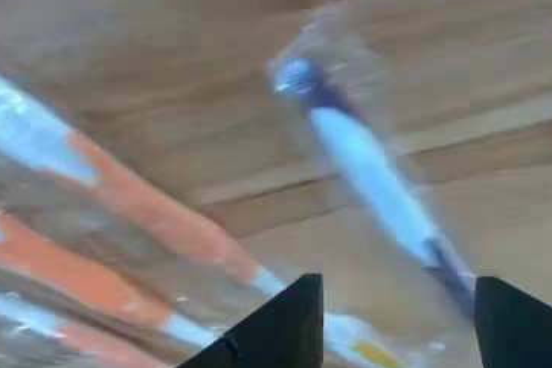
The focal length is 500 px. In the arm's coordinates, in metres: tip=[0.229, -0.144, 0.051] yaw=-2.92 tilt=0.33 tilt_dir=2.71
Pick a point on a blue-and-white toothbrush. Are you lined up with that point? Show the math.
Blue-and-white toothbrush: pixel (371, 179)
Going straight down, the gripper lands at: (347, 207)
Error right in the image ≈ 0.007 m
Error up in the image ≈ 0.009 m
Image right, in the arm's axes = (cos(yaw), sin(yaw)) = (cos(-2.92), sin(-2.92)) = (-0.976, -0.220)
Image up, in the arm's axes = (-sin(yaw), cos(yaw)) = (0.220, -0.976)
Move = error right × image right + error up × image up = 0.007 × (-0.976, -0.220) + 0.009 × (0.220, -0.976) = (-0.005, -0.010) m
Goal = tip + move = (0.229, -0.144) + (-0.005, -0.010) = (0.224, -0.154) m
Length of the move = √((-0.005)² + (-0.010)²) = 0.011 m
Lined up (within 0.02 m)? 0.011 < 0.02, so yes
